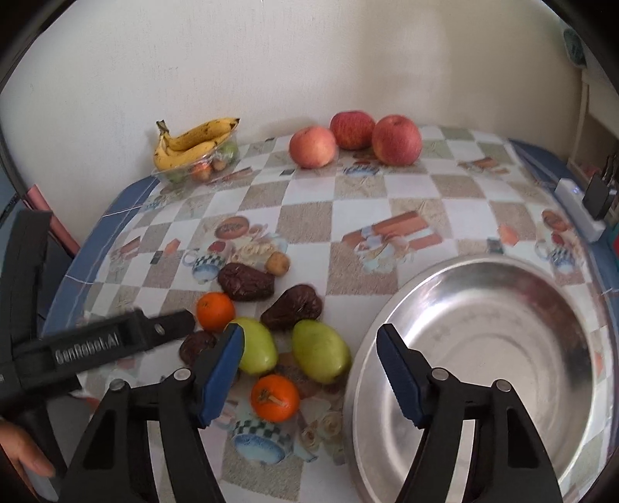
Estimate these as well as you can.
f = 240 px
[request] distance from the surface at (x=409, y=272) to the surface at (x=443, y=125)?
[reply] 380mm.
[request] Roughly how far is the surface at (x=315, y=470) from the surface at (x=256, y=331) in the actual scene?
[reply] 118mm.
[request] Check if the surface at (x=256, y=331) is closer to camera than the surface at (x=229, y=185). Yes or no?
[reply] Yes.
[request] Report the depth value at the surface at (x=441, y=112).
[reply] 344mm.
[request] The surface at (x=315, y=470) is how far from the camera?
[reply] 125mm.
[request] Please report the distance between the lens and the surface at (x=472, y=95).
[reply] 290mm.
